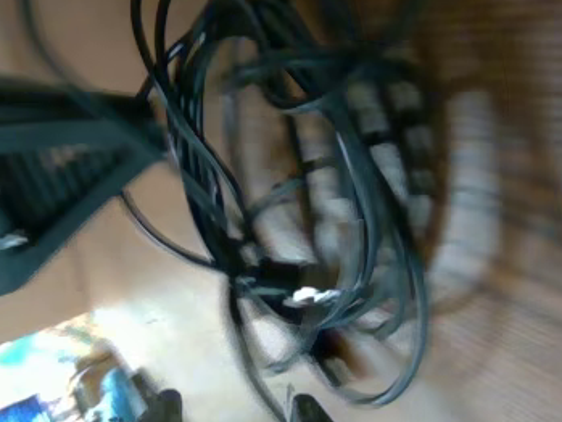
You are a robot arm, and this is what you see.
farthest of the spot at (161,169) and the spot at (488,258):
The spot at (161,169)
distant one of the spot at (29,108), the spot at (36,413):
The spot at (36,413)
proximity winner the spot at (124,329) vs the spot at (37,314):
The spot at (124,329)
